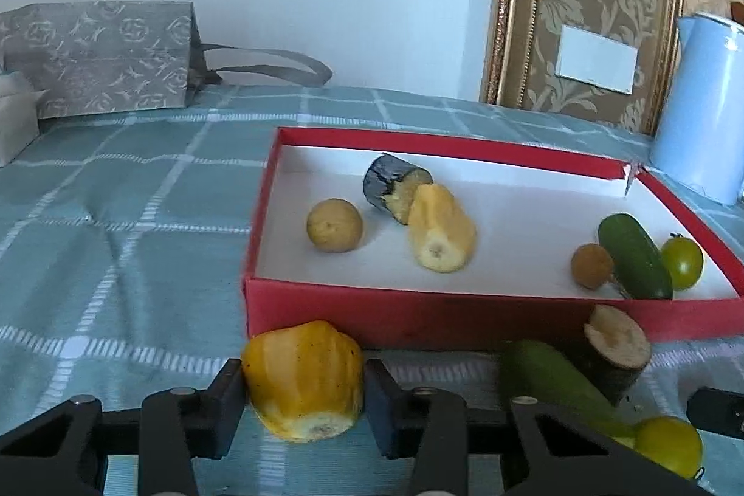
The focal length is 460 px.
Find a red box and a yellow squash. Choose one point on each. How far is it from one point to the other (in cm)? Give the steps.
Red box: pixel (491, 322), depth: about 17.4 cm
Yellow squash: pixel (304, 380), depth: about 13.7 cm
Difference in the image plane: about 7.7 cm
Depth difference = 17.4 - 13.7 = 3.7 cm
Distance = sqrt(difference in the image plane^2 + depth difference^2) = sqrt(7.7^2 + 3.7^2) = 8.5 cm
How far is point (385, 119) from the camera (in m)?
0.464
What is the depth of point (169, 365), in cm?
17.6
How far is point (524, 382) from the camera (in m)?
0.146
